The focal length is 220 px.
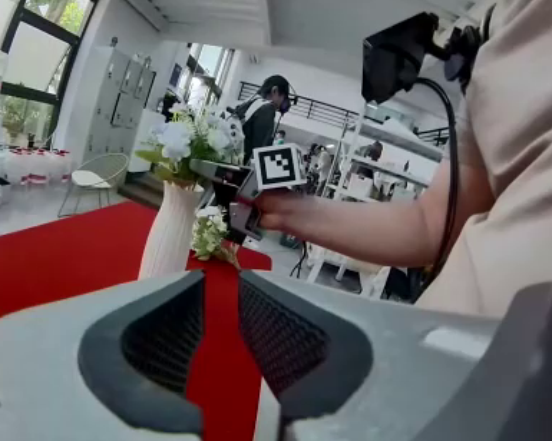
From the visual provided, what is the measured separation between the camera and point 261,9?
1650 millimetres

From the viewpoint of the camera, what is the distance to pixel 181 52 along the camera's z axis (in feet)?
10.126

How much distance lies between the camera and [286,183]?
326mm

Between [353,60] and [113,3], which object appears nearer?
[113,3]

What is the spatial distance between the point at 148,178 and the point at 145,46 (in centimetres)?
224.5

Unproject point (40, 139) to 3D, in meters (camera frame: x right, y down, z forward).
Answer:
(-3.065, -0.883, 1.675)

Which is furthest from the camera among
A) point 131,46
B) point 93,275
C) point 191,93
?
point 191,93

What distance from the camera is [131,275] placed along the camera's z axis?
425mm

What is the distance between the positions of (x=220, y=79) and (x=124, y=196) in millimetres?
3050

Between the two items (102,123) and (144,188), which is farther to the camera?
(144,188)

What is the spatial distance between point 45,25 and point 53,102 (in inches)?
39.64

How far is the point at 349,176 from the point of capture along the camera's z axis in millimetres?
2626

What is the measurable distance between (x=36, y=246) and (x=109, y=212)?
0.309 meters

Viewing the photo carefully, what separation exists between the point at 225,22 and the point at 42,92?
9.262 feet

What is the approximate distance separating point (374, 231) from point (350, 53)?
3.328 meters

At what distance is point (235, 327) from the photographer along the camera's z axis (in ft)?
1.433

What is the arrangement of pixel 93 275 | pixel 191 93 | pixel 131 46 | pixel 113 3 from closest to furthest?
pixel 93 275 < pixel 113 3 < pixel 131 46 < pixel 191 93

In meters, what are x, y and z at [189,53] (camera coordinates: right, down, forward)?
(-1.611, -3.284, 3.212)

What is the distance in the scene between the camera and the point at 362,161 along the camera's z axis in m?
2.499

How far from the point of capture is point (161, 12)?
2.024 metres

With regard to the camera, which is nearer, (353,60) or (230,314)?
(230,314)

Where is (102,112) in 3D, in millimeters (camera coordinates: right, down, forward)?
(-1999, -1182, 1778)

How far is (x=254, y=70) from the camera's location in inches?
162.64
